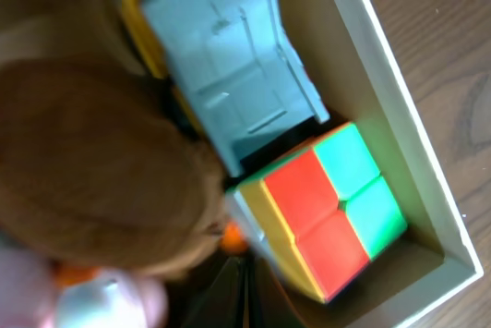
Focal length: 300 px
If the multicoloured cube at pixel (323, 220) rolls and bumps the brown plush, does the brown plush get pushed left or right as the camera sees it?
left
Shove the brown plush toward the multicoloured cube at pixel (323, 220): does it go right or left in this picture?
right
